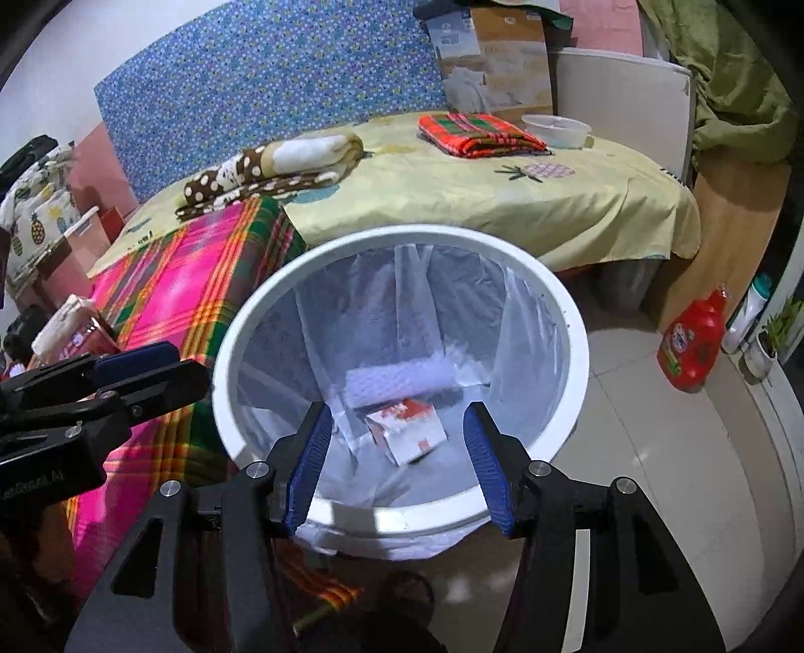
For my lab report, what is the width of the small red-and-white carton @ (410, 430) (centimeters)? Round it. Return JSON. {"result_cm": 6}
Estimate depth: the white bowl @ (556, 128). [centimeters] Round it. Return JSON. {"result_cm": 66}
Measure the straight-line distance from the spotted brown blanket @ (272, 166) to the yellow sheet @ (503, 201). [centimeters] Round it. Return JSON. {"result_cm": 51}
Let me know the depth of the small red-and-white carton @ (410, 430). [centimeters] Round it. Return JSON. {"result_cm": 25}
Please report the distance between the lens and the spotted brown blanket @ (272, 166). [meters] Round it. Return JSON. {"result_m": 0.60}
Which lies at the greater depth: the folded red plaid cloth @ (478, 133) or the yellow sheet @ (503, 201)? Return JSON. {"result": "folded red plaid cloth"}
